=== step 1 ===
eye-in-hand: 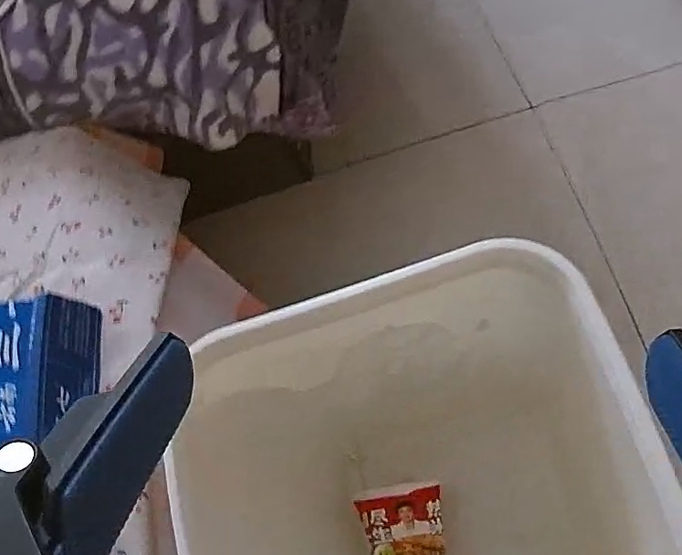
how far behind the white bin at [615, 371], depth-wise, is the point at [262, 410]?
around 11.6 centimeters
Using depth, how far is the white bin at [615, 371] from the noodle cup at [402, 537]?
around 22.4 centimeters
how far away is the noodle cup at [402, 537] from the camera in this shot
around 37.3 centimeters
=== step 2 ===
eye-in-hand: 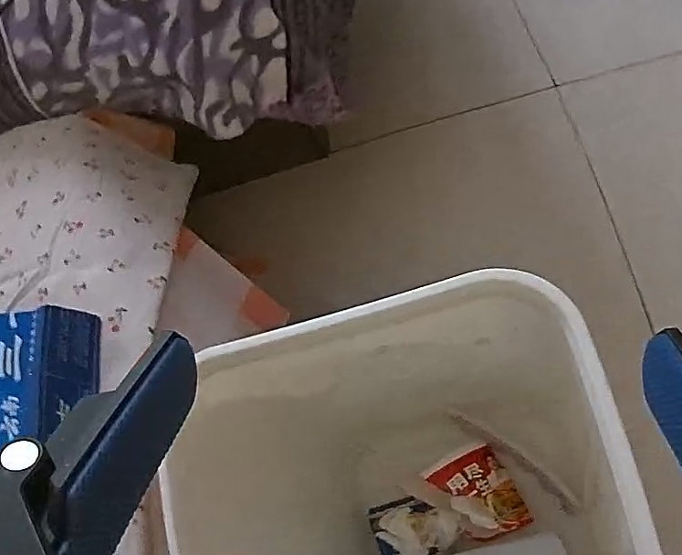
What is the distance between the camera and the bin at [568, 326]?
around 23.1 centimeters
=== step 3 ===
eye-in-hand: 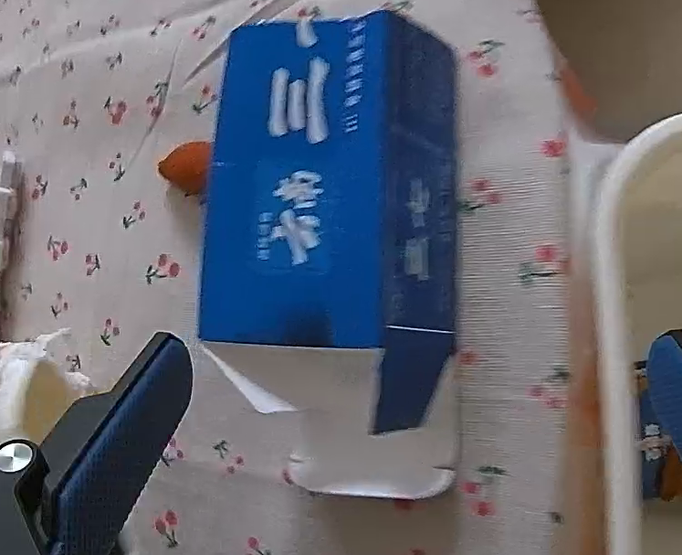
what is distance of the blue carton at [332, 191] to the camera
around 15.9 centimeters
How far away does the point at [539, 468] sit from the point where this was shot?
around 15.8 centimeters
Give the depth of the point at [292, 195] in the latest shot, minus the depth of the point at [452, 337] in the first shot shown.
-15.7 centimeters
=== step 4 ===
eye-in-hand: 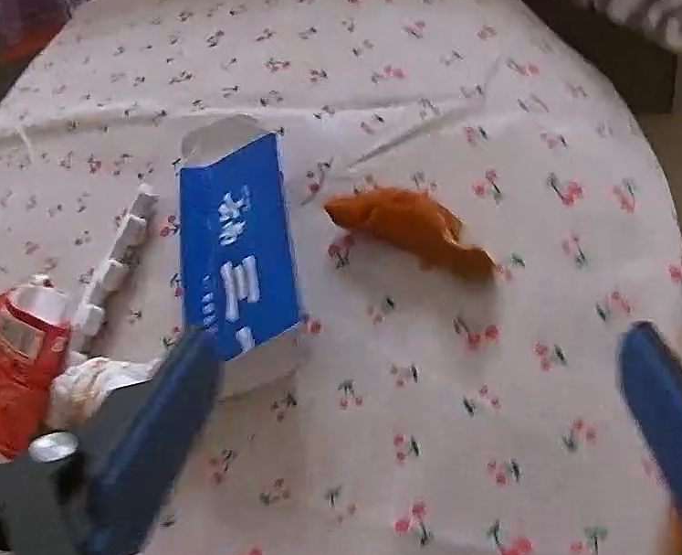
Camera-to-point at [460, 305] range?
around 23.0 centimeters
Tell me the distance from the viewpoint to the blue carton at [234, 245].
around 24.2 centimeters
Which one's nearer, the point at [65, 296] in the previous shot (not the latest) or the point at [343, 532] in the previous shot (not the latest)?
the point at [343, 532] in the previous shot (not the latest)
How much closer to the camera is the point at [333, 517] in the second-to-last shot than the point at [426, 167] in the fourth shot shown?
8.2 centimeters
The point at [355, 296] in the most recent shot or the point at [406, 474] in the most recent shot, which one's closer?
the point at [406, 474] in the most recent shot
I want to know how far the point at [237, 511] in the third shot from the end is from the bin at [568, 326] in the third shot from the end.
around 21.8 centimeters
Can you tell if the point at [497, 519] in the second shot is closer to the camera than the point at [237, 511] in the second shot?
no
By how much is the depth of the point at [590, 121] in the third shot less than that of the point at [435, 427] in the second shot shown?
25.8 centimeters
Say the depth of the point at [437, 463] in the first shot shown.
around 43.4 centimeters
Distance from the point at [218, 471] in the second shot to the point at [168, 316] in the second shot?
around 10.2 centimeters
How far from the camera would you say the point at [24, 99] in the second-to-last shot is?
around 29.3 centimeters
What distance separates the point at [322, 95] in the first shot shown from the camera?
around 48.4 centimeters
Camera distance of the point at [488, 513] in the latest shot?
around 19.0 centimeters
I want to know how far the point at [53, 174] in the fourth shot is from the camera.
around 38.2 centimeters
